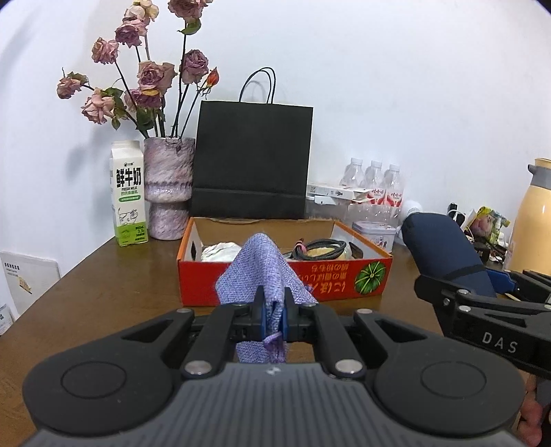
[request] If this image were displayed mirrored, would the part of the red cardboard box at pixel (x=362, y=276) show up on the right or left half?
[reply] left
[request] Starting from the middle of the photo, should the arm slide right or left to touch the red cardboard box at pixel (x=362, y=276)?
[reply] right
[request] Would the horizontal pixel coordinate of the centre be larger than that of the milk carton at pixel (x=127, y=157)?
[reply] yes
